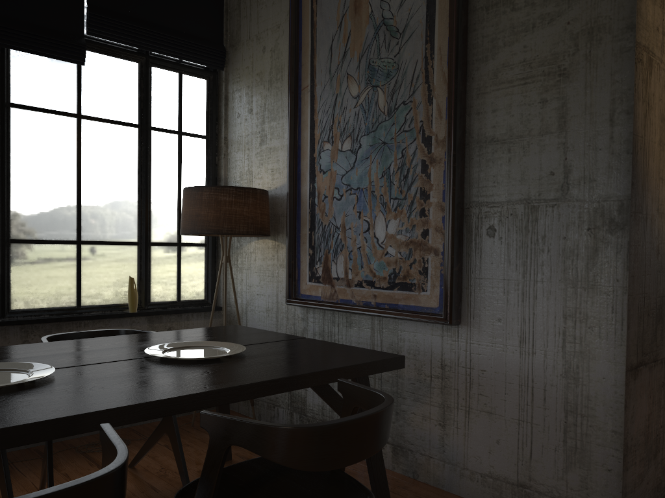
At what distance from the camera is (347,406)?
2520 millimetres

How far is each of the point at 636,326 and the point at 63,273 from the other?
13.6ft

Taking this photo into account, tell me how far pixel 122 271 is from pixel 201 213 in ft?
3.42

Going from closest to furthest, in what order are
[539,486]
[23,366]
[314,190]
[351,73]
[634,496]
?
[23,366]
[634,496]
[539,486]
[351,73]
[314,190]

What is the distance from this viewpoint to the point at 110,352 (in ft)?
10.1

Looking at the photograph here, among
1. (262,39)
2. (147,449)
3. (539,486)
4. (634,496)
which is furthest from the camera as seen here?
(262,39)

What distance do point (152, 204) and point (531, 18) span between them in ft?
11.3

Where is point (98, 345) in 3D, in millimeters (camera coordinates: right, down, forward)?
(-1328, 445, 3265)

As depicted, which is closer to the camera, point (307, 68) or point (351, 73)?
point (351, 73)

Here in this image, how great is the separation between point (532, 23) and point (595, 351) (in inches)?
74.1

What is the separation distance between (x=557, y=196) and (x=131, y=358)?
244 cm

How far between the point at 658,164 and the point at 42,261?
4.36 metres

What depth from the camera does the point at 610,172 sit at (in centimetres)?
299

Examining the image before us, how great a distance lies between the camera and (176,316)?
528 centimetres

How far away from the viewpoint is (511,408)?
11.2ft

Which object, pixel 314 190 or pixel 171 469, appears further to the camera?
pixel 314 190

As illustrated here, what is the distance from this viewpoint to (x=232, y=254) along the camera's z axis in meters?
5.53

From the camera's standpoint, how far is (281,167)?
4.98m

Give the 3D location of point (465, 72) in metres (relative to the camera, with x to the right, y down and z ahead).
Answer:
(0.83, -1.22, 3.60)

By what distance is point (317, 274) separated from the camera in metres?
4.57

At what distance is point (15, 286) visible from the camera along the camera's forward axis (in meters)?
4.44

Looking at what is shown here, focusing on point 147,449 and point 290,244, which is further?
point 290,244

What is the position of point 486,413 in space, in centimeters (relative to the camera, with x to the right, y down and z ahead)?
(95, 90, 354)
